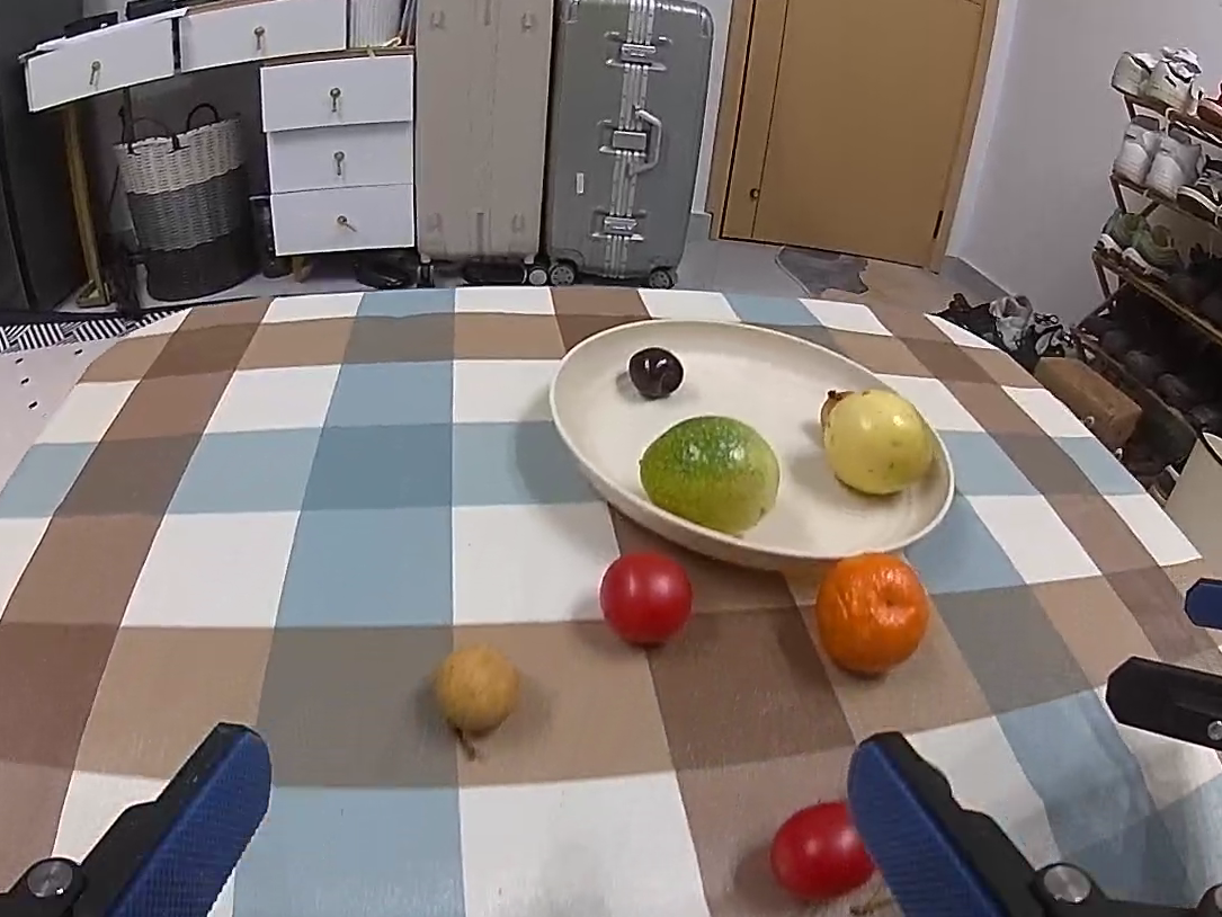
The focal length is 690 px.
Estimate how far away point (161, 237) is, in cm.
138.5
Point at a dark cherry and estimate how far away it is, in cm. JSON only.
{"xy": [653, 371], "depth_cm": 34.3}
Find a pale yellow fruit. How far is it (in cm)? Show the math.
Location: (478, 686)
Opposite edges: (446, 718), (506, 658)
Size in the image = sqrt((506 - 446)**2 + (718 - 658)**2) = 85 px
True size ~ 2.5 cm
Depth = focal length * true size / size in the image = 690 * 2.5 / 85 = 20.3 cm
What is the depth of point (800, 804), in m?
0.192
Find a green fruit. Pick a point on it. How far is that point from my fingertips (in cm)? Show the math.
Where the fingertips would meet: at (554, 709), depth ~ 13.1 cm
Green fruit: at (710, 472), depth ~ 24.8 cm
Ahead = object depth - fingertip depth = 24.8 - 13.1 = 11.7 cm
Right of the fingertips ~ 5.6 cm
Down from the fingertips ~ -5.5 cm
Total distance = sqrt(ahead**2 + right**2 + down**2) = sqrt(11.7**2 + 5.6**2 + (-5.5)**2) = 14.1 cm
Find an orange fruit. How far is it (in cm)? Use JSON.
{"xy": [872, 610], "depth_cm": 21.3}
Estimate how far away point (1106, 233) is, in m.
1.119
